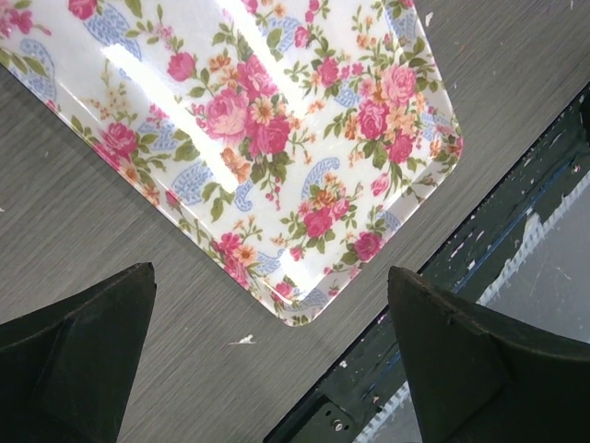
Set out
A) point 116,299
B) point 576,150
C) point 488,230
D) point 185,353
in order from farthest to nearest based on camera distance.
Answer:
point 576,150 > point 488,230 > point 185,353 > point 116,299

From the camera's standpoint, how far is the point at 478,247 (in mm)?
433

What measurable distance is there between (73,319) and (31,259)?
0.505 feet

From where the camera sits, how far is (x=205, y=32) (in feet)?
0.708

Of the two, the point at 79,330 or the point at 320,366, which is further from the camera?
the point at 320,366

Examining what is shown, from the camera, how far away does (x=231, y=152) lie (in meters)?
0.248

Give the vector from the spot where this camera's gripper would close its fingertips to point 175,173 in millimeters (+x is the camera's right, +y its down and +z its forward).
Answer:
(-62, -47, 85)

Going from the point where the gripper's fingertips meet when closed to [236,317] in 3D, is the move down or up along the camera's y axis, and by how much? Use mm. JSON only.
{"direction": "down", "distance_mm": 54}

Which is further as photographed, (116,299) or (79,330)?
(116,299)

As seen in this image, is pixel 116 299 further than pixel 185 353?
No

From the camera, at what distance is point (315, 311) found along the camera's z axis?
12.52 inches

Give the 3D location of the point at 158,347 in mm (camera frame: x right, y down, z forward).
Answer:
(-95, 87, 271)

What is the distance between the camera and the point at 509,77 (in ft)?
1.206

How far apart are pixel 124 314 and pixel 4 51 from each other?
0.444 feet

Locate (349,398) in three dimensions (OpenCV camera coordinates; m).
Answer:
(0.055, 0.178, 0.402)

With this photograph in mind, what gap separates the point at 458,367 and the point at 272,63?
0.671 ft

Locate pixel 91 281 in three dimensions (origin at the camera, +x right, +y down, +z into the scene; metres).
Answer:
(-0.122, 0.036, 0.232)

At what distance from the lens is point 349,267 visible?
0.331 metres

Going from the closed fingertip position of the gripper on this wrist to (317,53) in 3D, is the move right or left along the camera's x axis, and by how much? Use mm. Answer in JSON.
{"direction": "right", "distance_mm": 24}

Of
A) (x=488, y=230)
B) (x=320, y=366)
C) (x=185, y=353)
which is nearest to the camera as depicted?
(x=185, y=353)

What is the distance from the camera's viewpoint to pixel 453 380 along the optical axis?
0.315ft

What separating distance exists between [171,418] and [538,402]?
294 millimetres

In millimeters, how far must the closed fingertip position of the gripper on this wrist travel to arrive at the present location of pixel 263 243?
136

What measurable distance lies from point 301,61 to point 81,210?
0.160m

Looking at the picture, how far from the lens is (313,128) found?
0.274 m

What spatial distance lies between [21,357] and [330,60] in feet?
0.800

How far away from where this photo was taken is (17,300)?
214 millimetres
